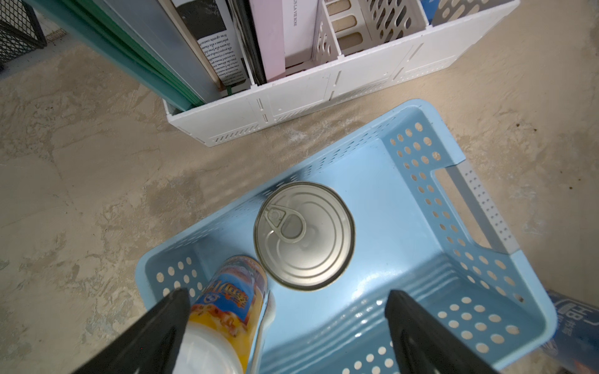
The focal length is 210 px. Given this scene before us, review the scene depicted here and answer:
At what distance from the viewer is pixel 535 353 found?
24.0 cm

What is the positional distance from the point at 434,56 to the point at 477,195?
0.473 feet

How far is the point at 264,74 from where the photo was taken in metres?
0.183

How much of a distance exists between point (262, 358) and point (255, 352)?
128 mm

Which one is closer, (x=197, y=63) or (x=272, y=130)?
(x=197, y=63)

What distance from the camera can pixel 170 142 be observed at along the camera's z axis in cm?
27.1

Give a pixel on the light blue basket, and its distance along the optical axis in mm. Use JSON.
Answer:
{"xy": [480, 210], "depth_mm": 176}

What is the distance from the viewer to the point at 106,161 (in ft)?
0.895

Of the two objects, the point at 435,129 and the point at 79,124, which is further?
the point at 79,124

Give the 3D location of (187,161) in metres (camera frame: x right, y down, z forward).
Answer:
(-0.132, -0.024, 0.268)

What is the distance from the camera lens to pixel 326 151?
0.180 m

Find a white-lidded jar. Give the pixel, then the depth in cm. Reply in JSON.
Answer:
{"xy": [233, 291], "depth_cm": 17.1}

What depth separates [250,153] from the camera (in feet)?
0.871

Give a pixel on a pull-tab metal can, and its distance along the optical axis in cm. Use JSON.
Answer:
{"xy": [303, 234], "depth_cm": 14.9}

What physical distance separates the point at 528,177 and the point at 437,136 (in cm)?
17.6

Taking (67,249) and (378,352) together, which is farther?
(67,249)

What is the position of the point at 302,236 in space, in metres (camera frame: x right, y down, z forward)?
(0.008, 0.036, 0.148)

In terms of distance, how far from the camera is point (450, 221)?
217 millimetres

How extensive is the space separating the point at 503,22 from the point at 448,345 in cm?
38.1

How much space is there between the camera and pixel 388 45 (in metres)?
0.176
